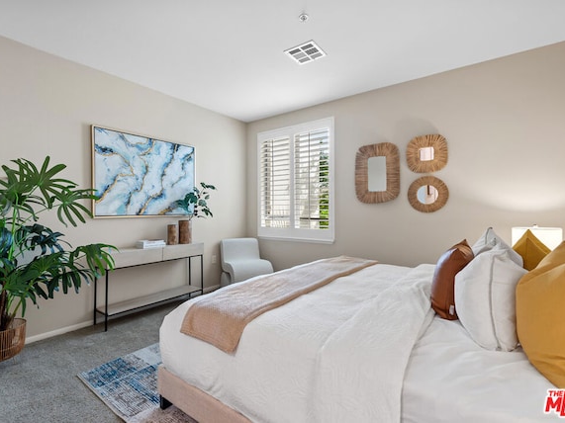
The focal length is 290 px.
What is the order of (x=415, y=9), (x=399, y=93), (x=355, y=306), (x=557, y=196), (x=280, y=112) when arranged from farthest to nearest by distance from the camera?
1. (x=280, y=112)
2. (x=399, y=93)
3. (x=557, y=196)
4. (x=415, y=9)
5. (x=355, y=306)

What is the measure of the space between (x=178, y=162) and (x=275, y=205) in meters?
1.53

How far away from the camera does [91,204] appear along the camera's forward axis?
2963 mm

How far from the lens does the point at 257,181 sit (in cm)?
463

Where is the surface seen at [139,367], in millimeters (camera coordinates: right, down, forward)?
(-1092, 1184, 2191)

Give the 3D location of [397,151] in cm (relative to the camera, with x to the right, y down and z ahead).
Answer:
(132, -69, 340)

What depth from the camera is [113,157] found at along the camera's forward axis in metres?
3.12

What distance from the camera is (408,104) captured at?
333cm

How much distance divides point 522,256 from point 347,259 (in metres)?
1.41

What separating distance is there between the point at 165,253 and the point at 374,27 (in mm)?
2987

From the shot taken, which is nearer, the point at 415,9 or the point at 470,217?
the point at 415,9

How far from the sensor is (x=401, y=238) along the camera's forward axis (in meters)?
3.40

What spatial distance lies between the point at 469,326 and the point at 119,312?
9.64ft

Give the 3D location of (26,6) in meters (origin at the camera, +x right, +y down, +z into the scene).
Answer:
(-1.85, -1.48, 2.06)

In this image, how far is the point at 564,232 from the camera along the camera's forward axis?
2628 millimetres

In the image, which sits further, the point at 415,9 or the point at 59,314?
the point at 59,314

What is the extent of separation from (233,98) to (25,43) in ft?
6.68

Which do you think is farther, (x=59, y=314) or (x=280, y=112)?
(x=280, y=112)

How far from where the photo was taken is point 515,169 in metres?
2.80

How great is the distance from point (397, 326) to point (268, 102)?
332 cm

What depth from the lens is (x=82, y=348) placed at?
8.11 feet

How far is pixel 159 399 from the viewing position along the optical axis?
1.78m

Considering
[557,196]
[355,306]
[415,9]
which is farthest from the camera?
[557,196]
